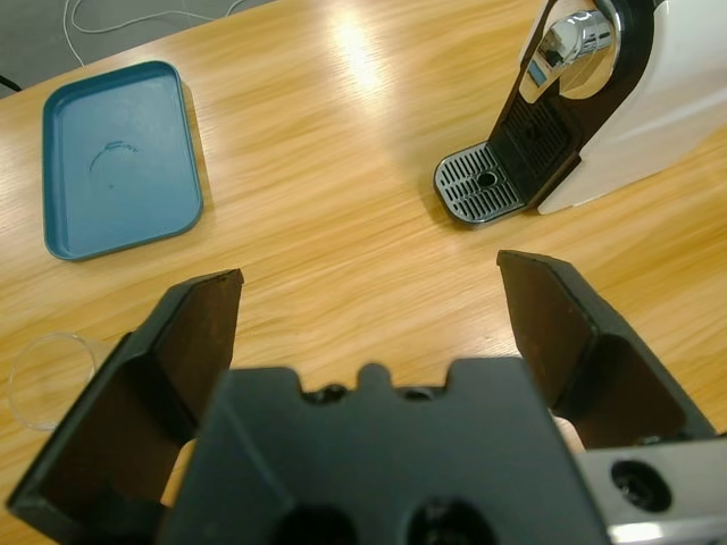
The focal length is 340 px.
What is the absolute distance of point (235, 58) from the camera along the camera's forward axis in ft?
1.391

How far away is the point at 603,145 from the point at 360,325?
0.250m

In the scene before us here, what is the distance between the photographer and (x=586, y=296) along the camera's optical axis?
0.277 ft

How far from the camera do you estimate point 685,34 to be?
17.4cm

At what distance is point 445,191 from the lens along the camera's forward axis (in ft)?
1.158

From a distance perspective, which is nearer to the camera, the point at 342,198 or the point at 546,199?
the point at 546,199

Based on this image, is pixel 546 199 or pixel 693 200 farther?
pixel 693 200

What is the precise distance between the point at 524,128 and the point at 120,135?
0.444 m

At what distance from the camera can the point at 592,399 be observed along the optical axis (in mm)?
83

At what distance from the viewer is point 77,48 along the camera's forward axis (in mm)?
1399

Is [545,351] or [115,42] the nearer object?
[545,351]

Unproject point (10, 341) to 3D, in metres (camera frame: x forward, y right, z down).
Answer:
(0.337, -0.372, 0.048)

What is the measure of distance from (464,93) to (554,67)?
22.1cm

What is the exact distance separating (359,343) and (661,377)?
0.283 metres

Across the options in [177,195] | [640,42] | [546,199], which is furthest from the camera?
[177,195]

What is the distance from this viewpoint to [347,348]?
33.6cm

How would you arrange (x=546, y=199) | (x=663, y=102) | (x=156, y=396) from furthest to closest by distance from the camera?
(x=546, y=199) → (x=663, y=102) → (x=156, y=396)

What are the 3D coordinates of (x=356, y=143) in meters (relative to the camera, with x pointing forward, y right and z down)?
(0.393, -0.018, -0.176)

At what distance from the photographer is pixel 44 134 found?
38.3 cm

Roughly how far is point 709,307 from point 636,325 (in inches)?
3.39

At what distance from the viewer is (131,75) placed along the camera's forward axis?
411 mm

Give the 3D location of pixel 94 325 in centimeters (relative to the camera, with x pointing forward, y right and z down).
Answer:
(34.1, -28.2, 3.2)

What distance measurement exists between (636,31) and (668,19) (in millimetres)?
18
